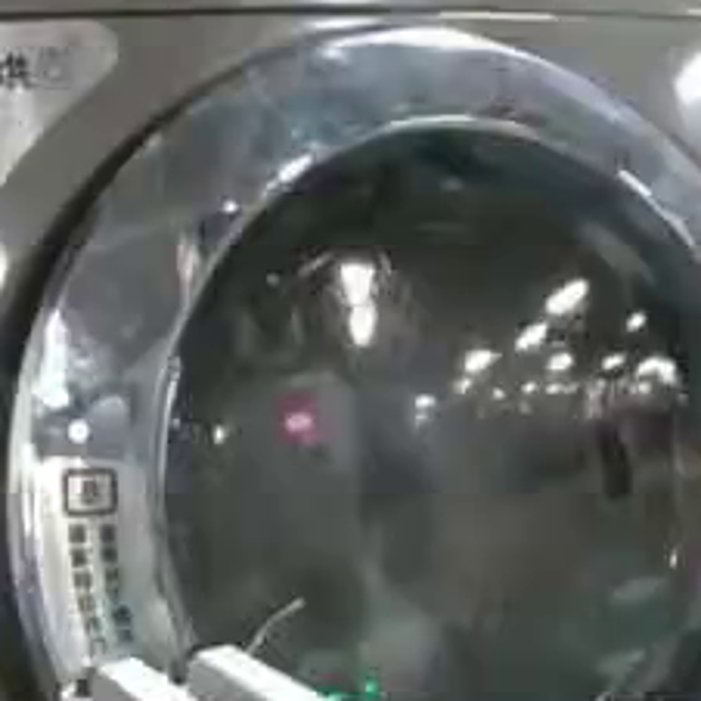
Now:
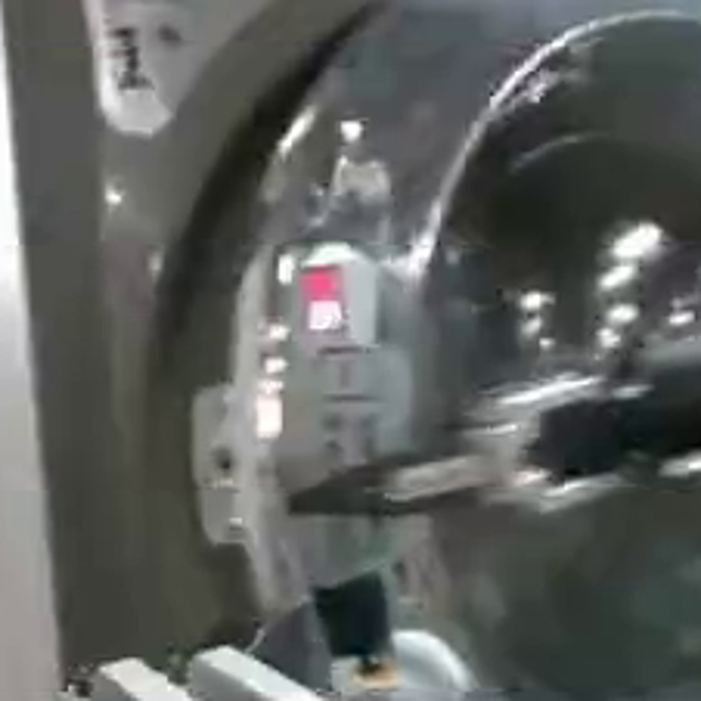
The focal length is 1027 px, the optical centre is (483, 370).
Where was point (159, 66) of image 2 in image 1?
out of view
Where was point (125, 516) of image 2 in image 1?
out of view
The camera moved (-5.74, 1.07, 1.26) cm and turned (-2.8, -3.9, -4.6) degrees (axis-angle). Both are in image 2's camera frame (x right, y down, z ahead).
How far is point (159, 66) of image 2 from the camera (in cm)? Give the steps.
In image 1: out of view, so can't triangulate
Depth by eye: about 53.4 cm
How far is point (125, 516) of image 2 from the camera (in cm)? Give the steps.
In image 1: out of view, so can't triangulate
Depth by eye: about 51.5 cm
